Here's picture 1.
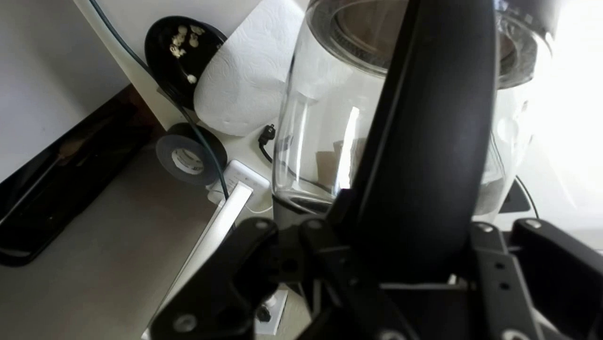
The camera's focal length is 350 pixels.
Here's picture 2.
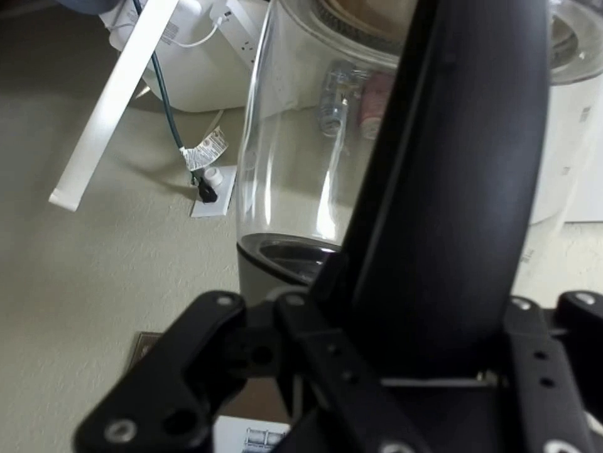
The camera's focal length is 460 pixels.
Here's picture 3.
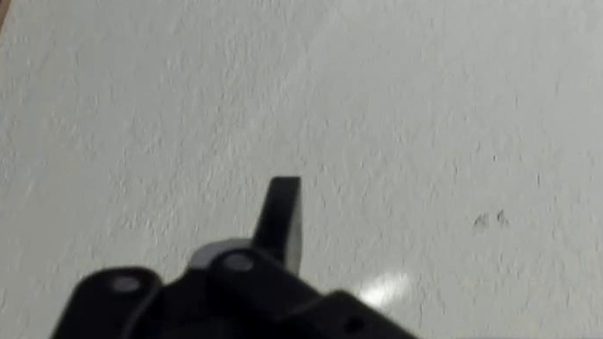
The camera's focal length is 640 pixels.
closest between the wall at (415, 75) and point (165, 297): Point (165, 297).
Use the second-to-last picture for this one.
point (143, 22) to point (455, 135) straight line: 23.3 inches.
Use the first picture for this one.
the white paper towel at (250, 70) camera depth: 24.1 inches.
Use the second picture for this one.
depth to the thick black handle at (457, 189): 4.4 inches.
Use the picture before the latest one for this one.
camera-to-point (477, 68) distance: 4.4 inches.
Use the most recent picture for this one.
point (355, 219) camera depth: 18.2 inches.
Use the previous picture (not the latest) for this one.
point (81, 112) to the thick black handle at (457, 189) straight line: 47.2 inches.
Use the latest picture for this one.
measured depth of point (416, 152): 18.8 inches.
